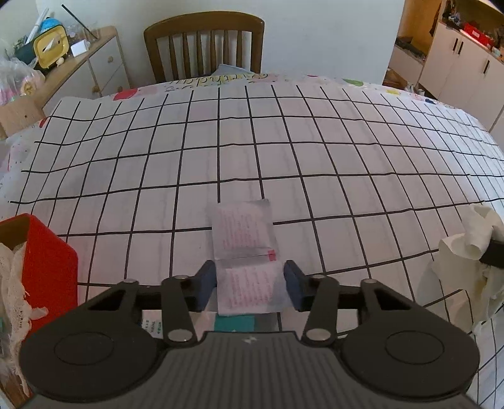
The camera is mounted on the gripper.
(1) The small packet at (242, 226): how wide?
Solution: 4.8 cm
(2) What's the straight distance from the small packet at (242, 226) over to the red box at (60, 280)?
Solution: 15.9 cm
